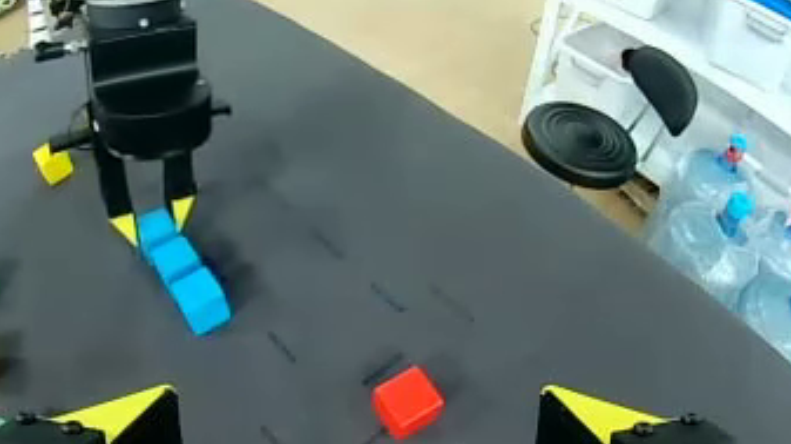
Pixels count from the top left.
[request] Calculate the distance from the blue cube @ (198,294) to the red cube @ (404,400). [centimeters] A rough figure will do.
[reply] Around 16cm
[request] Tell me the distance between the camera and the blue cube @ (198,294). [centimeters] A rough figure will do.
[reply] Around 32cm
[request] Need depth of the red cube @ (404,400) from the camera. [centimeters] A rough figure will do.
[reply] Around 28cm
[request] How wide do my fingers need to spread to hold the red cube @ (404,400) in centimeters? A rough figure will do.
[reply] Around 4cm
